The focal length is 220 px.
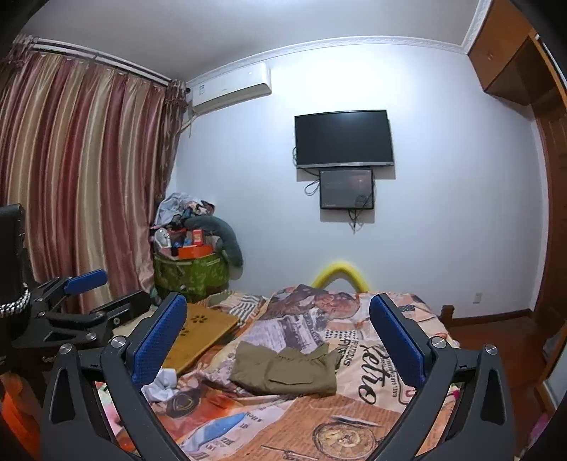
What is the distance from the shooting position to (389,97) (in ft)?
4.321

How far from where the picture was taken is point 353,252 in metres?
1.605

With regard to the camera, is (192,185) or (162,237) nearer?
(162,237)

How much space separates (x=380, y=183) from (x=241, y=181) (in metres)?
1.166

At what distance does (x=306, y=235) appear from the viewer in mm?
1730

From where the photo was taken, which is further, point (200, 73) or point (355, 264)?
point (200, 73)

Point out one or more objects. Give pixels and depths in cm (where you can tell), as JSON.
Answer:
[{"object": "green fabric bin", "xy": [191, 273], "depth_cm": 162.4}, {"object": "curtain", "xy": [81, 170]}, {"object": "flat wooden board", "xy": [201, 330], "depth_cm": 84.0}]

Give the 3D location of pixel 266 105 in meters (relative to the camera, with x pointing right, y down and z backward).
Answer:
(-0.096, -1.166, -1.715)

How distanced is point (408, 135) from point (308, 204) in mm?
984

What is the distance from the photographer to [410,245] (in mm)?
1429

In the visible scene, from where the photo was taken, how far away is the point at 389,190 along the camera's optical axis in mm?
1444

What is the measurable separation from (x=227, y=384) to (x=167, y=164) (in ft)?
7.097

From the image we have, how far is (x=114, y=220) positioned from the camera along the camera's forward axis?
1.444 m

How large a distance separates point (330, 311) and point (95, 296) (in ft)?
5.238

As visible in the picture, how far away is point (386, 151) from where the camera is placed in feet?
4.436

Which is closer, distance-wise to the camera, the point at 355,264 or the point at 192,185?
the point at 355,264

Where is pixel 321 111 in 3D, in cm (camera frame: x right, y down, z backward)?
(35.7, -99.9, -154.7)

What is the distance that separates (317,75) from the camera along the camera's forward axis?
4.912ft
